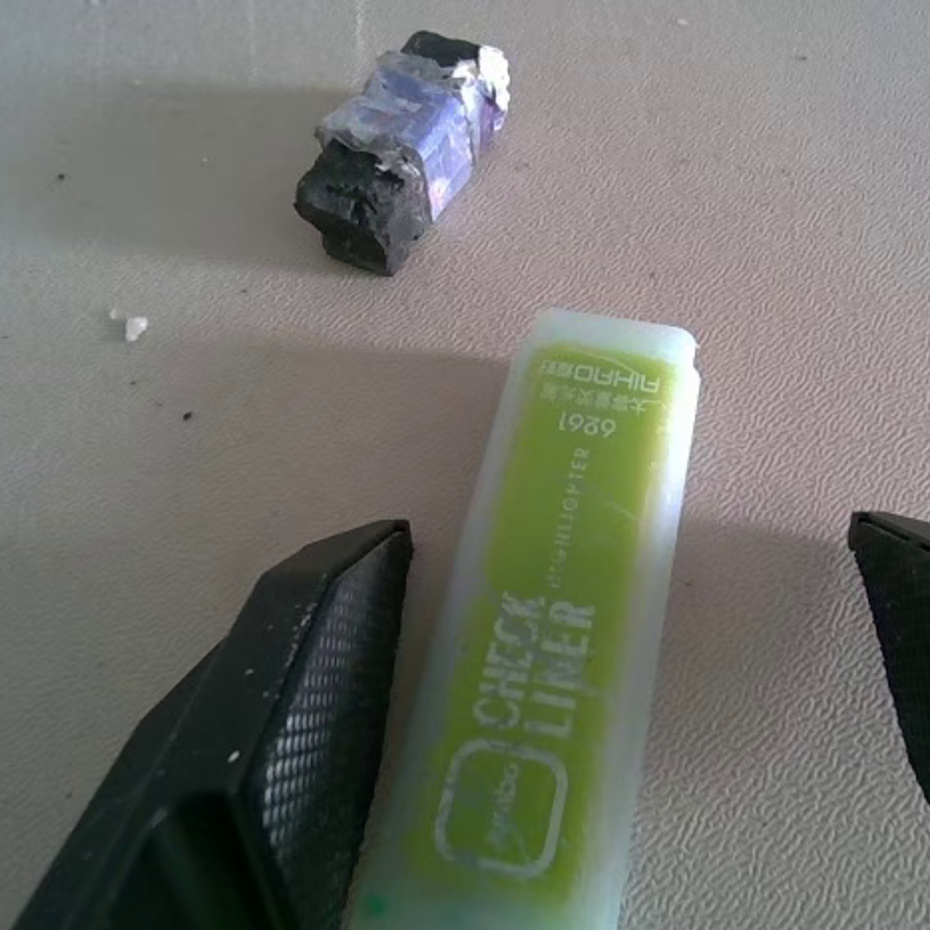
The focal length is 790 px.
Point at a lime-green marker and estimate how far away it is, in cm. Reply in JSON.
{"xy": [560, 658], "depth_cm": 7.8}
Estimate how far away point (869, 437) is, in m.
0.111
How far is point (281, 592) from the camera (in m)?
0.074
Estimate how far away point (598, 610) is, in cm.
8.1
